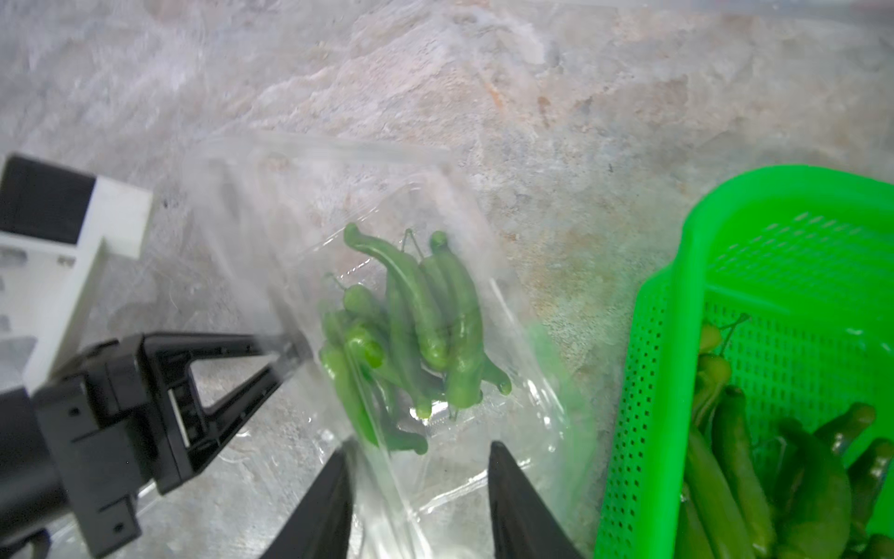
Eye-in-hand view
Query: to point at the green basket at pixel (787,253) how must the gripper move in left right and up down
(in centimeters)
Result: Slide 23.3 centimetres right and 1.1 centimetres up.
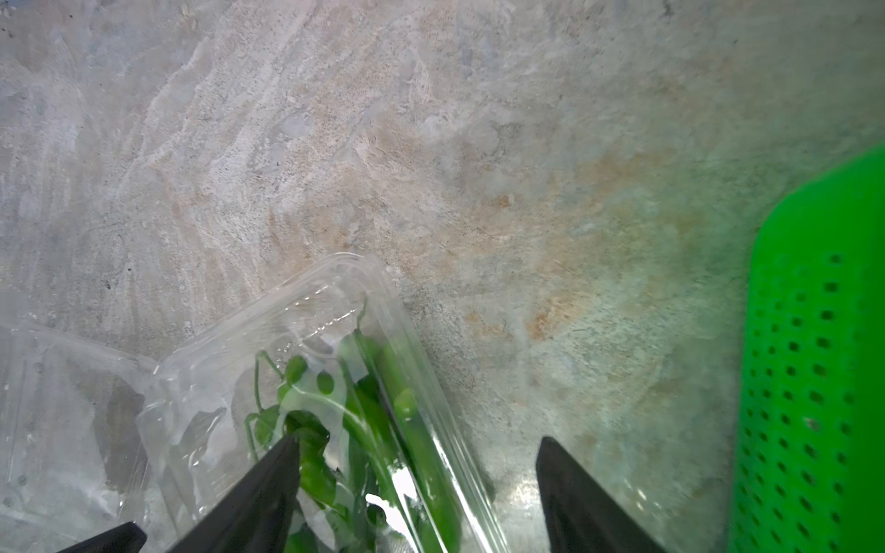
Query: to point at the green perforated basket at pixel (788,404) how must the gripper move in left right and up down
(in centimeters)
Result: Slide 12.9 centimetres right and 0.0 centimetres up.
